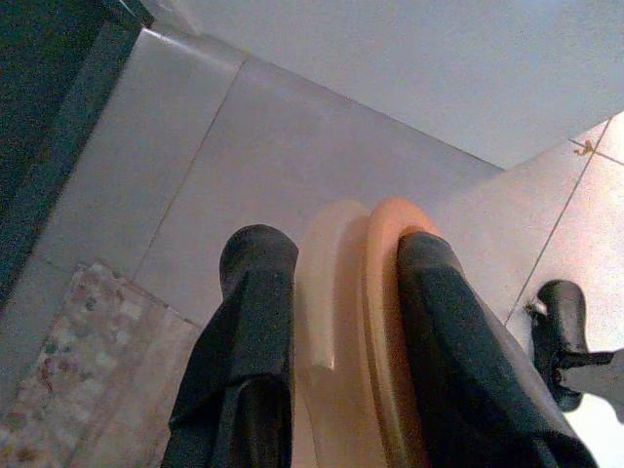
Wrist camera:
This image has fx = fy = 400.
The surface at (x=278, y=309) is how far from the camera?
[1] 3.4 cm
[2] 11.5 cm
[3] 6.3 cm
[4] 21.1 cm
3
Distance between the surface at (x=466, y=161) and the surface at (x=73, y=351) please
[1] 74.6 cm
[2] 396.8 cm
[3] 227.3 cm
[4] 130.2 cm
1
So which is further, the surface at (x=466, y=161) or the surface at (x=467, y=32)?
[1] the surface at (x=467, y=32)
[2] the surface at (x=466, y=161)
2
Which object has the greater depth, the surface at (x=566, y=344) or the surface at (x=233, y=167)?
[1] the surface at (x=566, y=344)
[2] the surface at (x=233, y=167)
2
